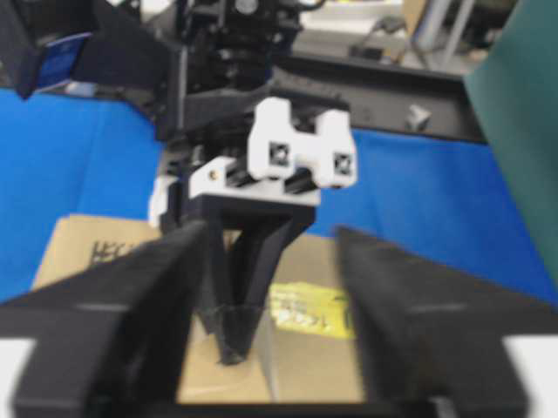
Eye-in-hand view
- the point at (378, 104) compared to the point at (173, 118), nearer: point at (173, 118)
